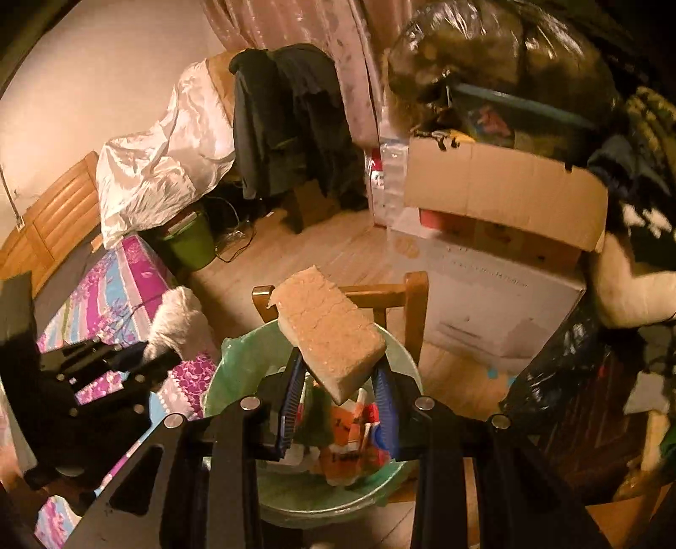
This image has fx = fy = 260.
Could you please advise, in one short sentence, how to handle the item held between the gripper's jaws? Hold it with a light, even grip on its sides so that it isn't crushed or torn.
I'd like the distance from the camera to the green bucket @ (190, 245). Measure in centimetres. 129
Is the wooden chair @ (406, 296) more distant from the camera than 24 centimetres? yes
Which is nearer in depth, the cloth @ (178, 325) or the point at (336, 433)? cloth @ (178, 325)
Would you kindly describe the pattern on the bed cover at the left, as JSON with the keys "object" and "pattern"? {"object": "bed cover", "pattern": "colourful stripes with floral designs"}
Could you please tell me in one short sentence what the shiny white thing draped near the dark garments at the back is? It looks like a piece of shiny white fabric, possibly a garment or a cover.
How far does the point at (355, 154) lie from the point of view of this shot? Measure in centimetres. 115
